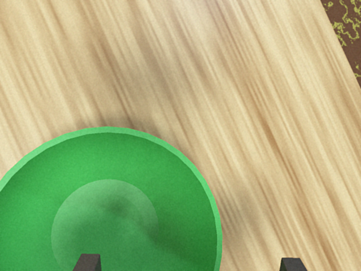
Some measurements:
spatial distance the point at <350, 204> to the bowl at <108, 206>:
18.5 centimetres.
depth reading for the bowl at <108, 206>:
18.8 centimetres.
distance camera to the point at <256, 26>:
23.6 centimetres.
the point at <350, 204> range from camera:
23.7 centimetres.
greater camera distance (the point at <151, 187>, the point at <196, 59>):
The point at <196, 59>.
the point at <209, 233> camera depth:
16.9 centimetres.
